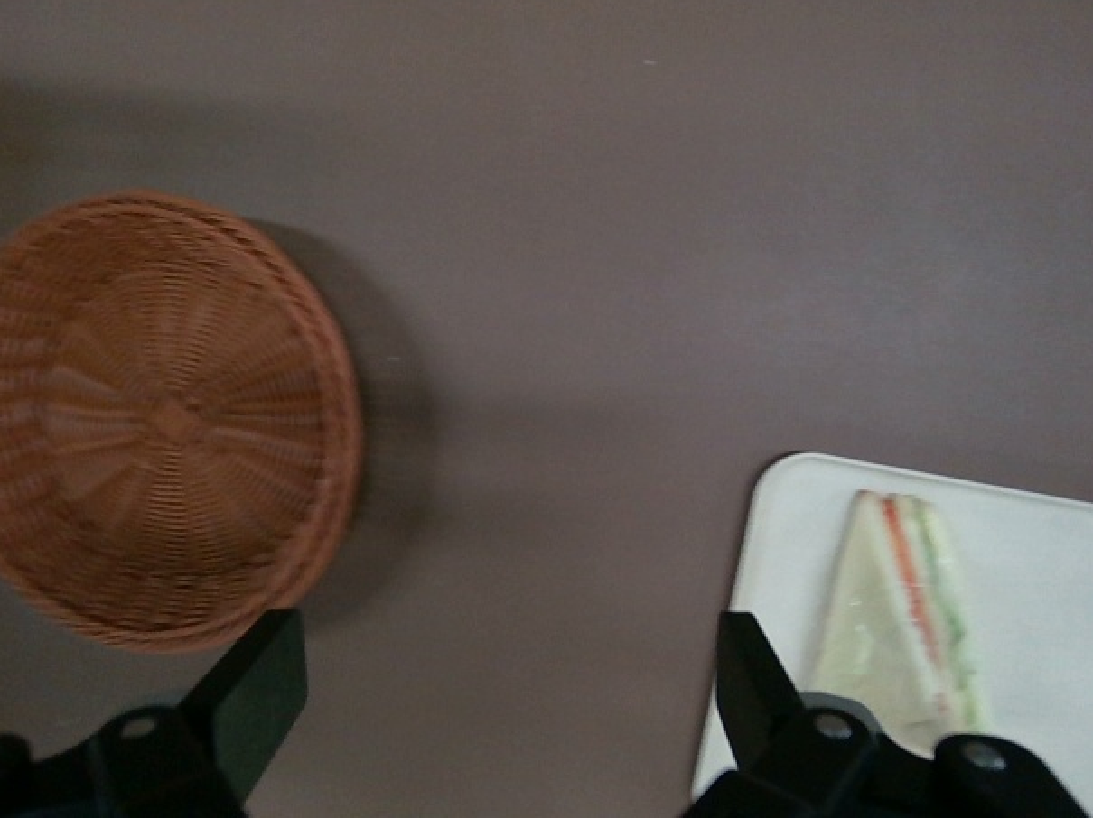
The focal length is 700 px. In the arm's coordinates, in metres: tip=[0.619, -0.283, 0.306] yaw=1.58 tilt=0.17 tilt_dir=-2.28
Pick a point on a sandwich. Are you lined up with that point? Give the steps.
Sandwich: pixel (907, 604)
Where the gripper would land: (606, 449)
Error right in the image: about 0.189 m
Error up in the image: about -0.097 m
Image right, in the arm's axes = (cos(yaw), sin(yaw)) = (cos(1.58), sin(1.58)) = (-0.009, 1.000)
Image up, in the arm's axes = (-sin(yaw), cos(yaw)) = (-1.000, -0.009)
Move = error right * image right + error up * image up = 0.189 * (-0.009, 1.000) + (-0.097) * (-1.000, -0.009) = (0.095, 0.190) m
Target = tip + move = (0.619, -0.283) + (0.095, 0.190) = (0.714, -0.093) m
Length of the move = sqrt(0.095^2 + 0.190^2) = 0.212 m
Lined up (within 0.02 m)? 0.212 >= 0.02, so no
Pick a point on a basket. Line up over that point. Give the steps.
Basket: pixel (159, 412)
Where the gripper would land: (606, 449)
Error right in the image: about -0.306 m
Error up in the image: about 0.024 m
Image right, in the arm's axes = (cos(yaw), sin(yaw)) = (cos(1.58), sin(1.58)) = (-0.009, 1.000)
Image up, in the arm's axes = (-sin(yaw), cos(yaw)) = (-1.000, -0.009)
Move = error right * image right + error up * image up = -0.306 * (-0.009, 1.000) + 0.024 * (-1.000, -0.009) = (-0.021, -0.306) m
Target = tip + move = (0.619, -0.283) + (-0.021, -0.306) = (0.598, -0.589) m
Length of the move = sqrt((-0.021)^2 + (-0.306)^2) = 0.307 m
Lined up already (within 0.02 m)? 0.307 >= 0.02, so no
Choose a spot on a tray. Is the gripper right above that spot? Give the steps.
Tray: pixel (1068, 674)
Where the gripper would land: (606, 449)
Error right in the image: about 0.286 m
Error up in the image: about -0.139 m
Image right, in the arm's axes = (cos(yaw), sin(yaw)) = (cos(1.58), sin(1.58)) = (-0.009, 1.000)
Image up, in the arm's axes = (-sin(yaw), cos(yaw)) = (-1.000, -0.009)
Move = error right * image right + error up * image up = 0.286 * (-0.009, 1.000) + (-0.139) * (-1.000, -0.009) = (0.136, 0.287) m
Target = tip + move = (0.619, -0.283) + (0.136, 0.287) = (0.755, 0.004) m
Length of the move = sqrt(0.136^2 + 0.287^2) = 0.318 m
Lined up (within 0.02 m)? 0.318 >= 0.02, so no
